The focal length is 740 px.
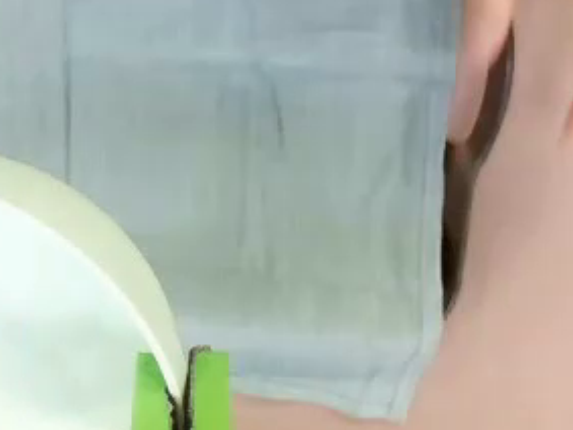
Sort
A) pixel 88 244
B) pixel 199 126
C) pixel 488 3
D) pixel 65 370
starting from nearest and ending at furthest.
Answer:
1. pixel 88 244
2. pixel 65 370
3. pixel 488 3
4. pixel 199 126

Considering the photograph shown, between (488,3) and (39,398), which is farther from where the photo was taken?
(488,3)

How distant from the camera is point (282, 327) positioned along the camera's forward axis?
377mm

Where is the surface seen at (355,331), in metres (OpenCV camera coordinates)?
(0.036, 0.060, 0.376)

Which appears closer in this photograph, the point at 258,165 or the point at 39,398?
the point at 39,398

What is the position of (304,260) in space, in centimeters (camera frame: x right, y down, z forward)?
(1.0, 2.4, 38.3)

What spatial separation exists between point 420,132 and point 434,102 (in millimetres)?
17

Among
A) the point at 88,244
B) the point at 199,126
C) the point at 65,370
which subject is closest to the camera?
the point at 88,244

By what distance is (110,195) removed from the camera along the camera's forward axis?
1.238 feet

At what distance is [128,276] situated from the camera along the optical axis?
0.413ft

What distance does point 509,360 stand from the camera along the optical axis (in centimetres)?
41.1

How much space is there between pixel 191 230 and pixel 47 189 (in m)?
0.26

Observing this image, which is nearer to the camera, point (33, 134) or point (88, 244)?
point (88, 244)

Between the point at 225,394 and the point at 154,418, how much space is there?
15 millimetres

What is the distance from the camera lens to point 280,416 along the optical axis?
1.369ft

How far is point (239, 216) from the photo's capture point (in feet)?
1.25

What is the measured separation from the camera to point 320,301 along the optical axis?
380 mm

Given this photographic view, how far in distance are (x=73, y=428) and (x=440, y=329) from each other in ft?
0.80

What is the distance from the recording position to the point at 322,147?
371 millimetres

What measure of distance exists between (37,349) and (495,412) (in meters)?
0.33

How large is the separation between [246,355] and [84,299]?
0.25m

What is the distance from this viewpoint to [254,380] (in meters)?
0.41

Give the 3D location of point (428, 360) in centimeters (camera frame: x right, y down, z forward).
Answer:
(7.8, 7.8, 39.0)
